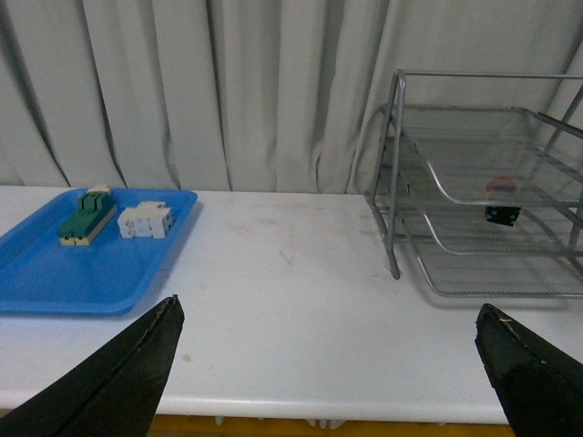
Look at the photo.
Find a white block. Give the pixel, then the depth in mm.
(145,220), 591 mm

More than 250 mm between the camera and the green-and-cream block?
Yes

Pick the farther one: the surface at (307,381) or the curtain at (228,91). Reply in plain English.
The curtain at (228,91) is farther.

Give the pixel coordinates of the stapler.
I don't see a stapler.

